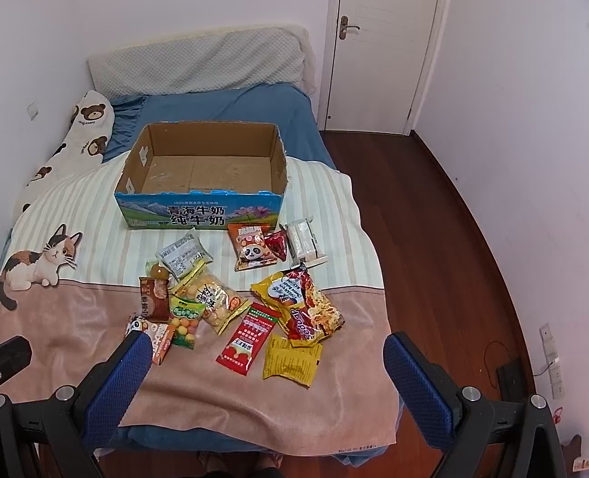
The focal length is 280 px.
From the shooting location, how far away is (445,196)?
1.80 metres

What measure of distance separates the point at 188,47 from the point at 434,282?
198.1 centimetres

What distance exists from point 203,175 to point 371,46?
1.68m

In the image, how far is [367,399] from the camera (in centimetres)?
39.5

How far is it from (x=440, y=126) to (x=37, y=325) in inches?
95.39

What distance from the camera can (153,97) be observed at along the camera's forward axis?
148.0 cm

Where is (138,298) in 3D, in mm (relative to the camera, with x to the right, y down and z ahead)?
(-290, 110, 459)

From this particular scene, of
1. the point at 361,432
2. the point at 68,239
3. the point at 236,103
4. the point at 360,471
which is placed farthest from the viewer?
the point at 236,103

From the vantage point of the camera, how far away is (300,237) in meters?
0.56

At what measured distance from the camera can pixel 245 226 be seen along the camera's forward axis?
0.54m

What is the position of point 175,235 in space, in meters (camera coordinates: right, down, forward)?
(-0.237, -0.009, 0.526)

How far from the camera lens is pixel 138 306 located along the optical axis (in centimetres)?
45.4

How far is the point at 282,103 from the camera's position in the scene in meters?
1.46

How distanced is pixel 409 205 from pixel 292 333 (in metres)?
1.50

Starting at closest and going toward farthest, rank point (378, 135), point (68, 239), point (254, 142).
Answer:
point (68, 239) → point (254, 142) → point (378, 135)

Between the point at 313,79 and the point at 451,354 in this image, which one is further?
the point at 313,79

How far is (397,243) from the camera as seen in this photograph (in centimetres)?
149.9

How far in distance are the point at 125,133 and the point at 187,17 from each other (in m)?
0.83

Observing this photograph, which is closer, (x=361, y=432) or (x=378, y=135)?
(x=361, y=432)

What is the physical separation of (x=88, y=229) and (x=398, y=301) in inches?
50.54

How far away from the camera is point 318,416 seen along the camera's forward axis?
36.8cm

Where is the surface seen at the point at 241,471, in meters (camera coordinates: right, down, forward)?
(-0.175, 0.885, 0.780)

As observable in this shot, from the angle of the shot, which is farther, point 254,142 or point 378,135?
point 378,135
